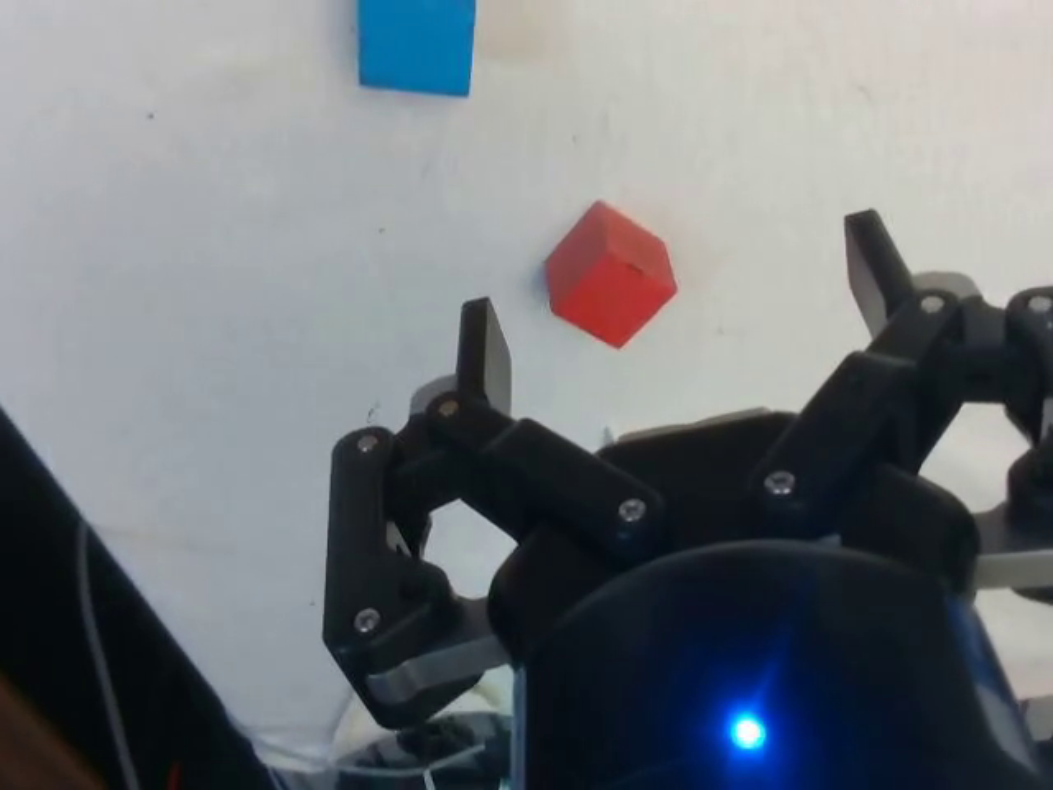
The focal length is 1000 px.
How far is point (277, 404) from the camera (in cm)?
64.1
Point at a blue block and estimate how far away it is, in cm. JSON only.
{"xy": [418, 40], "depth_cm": 43.5}
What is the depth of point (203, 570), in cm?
75.1
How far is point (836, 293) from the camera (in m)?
0.603
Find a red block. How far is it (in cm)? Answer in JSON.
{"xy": [612, 297], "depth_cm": 53.6}
